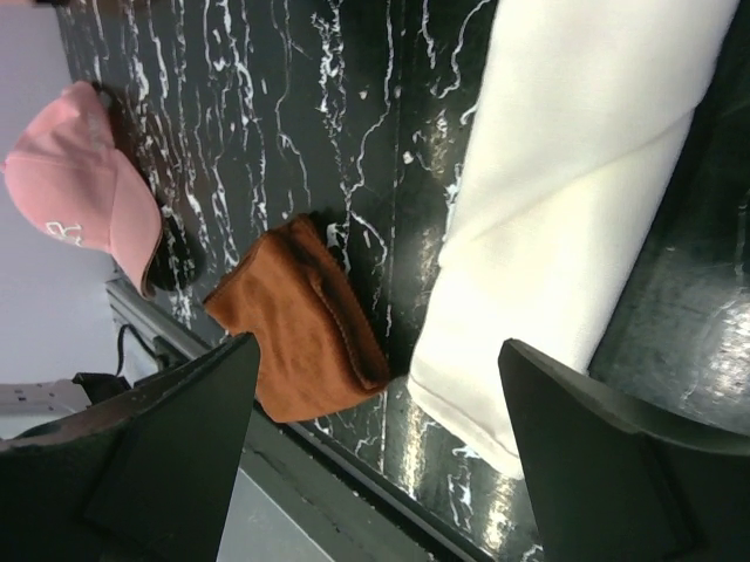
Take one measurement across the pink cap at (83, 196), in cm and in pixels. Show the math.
Physical size ≈ 13.7 cm
Opposite edges: (31, 224), (135, 169)
Size in the image = √((135 − 31)² + (224 − 169)²) = 118 px
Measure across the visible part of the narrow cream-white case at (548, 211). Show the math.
Physical size ≈ 8.2 cm
Opposite edges: (461, 180), (641, 245)
Size in the image = √((641 − 461)² + (245 − 180)²) = 191 px
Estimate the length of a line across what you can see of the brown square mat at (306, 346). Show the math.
Physical size ≈ 14.1 cm
Opposite edges: (250, 249), (343, 409)
Size in the image = √((343 − 250)² + (409 − 249)²) = 185 px
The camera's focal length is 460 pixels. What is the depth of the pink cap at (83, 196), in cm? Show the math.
Depth = focal length × physical size ÷ size in the image = 460 × 13.7 ÷ 118 = 53.4 cm
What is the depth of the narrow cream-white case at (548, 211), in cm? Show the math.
Depth = focal length × physical size ÷ size in the image = 460 × 8.2 ÷ 191 = 19.7 cm
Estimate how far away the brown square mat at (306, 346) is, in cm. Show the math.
Depth = focal length × physical size ÷ size in the image = 460 × 14.1 ÷ 185 = 35.1 cm
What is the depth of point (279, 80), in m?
0.32
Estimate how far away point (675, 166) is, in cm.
17.5
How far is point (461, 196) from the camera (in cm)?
22.3
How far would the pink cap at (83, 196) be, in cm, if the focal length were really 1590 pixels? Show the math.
Depth = focal length × physical size ÷ size in the image = 1590 × 13.7 ÷ 118 = 184.6 cm
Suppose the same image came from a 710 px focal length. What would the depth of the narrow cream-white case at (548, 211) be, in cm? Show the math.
Depth = focal length × physical size ÷ size in the image = 710 × 8.2 ÷ 191 = 30.5 cm
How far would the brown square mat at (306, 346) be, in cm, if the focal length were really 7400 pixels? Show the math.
Depth = focal length × physical size ÷ size in the image = 7400 × 14.1 ÷ 185 = 564.0 cm
